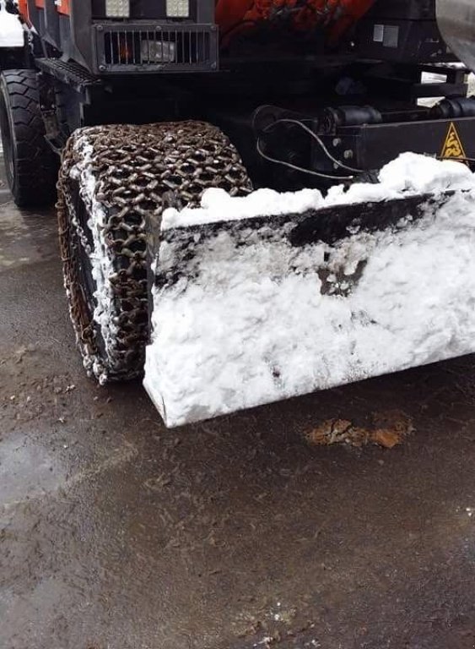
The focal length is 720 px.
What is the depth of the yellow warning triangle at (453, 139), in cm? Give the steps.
Edges: (451, 121), (464, 159)
Physical span ≈ 19.8 cm
Apparent span = √((464 − 451)² + (159 − 121)²) = 40 px
Distance from the camera = focal length × physical span / apparent span = 720 × 19.8 / 40 = 356.4 cm
